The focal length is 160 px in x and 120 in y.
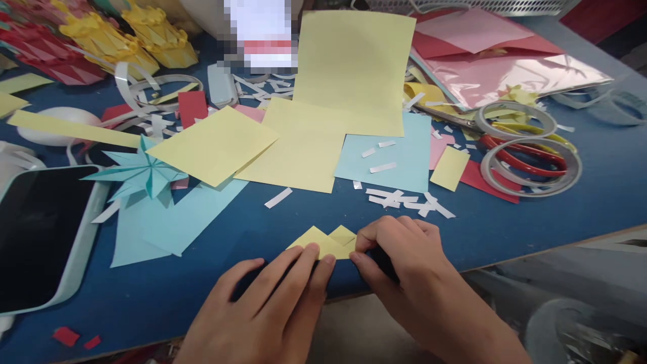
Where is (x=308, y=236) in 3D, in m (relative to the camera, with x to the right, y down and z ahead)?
(-0.013, 0.067, 0.150)

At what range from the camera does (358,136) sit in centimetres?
20.3

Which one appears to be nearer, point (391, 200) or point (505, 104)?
point (391, 200)

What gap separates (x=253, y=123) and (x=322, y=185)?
0.13m

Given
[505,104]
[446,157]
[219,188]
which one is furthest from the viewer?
[505,104]

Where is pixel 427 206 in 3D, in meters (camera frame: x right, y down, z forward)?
(0.112, 0.034, 0.168)

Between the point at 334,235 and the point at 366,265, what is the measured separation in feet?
0.13

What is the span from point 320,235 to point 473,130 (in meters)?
0.26

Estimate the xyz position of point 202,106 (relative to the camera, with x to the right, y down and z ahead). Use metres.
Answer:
(-0.153, -0.129, 0.203)

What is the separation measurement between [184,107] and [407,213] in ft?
1.02

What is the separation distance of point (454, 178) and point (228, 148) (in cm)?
25.9

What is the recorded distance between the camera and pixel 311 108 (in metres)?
0.21

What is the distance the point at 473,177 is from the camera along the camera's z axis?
0.609 feet

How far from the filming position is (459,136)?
211mm

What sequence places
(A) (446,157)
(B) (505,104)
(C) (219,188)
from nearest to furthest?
1. (C) (219,188)
2. (A) (446,157)
3. (B) (505,104)

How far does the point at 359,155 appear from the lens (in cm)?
19.1

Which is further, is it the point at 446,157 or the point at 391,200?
the point at 446,157

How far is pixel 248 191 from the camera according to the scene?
166 millimetres

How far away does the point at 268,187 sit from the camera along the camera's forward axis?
0.17 meters

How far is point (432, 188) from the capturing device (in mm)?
177

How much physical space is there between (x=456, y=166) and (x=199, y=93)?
0.35 meters

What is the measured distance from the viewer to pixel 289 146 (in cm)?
19.1

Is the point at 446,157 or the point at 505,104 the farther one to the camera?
the point at 505,104
